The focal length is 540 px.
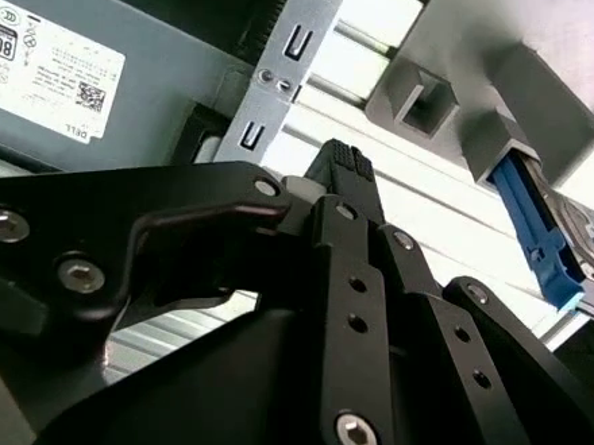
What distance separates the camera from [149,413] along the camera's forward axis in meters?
0.06

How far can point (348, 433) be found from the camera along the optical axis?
66 millimetres

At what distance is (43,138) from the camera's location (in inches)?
8.44

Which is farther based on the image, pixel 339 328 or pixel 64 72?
pixel 64 72

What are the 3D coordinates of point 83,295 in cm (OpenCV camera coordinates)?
(-2.8, 1.0, 7.0)

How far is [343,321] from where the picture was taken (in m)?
0.08

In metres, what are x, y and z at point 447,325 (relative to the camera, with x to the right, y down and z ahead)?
(0.027, 0.019, 0.096)

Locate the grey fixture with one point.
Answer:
(513, 14)

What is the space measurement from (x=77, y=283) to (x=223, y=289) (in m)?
0.04

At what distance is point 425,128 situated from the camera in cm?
32.7

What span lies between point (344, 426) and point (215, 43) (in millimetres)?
158

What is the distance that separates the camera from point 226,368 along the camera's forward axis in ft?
0.25

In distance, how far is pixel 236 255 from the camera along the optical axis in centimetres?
11.2

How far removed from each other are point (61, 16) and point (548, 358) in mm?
185

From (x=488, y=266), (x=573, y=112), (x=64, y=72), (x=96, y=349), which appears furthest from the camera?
(x=488, y=266)

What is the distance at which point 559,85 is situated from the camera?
10.52 inches

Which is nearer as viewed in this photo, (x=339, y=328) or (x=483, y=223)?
(x=339, y=328)

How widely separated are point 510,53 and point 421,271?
0.864 feet
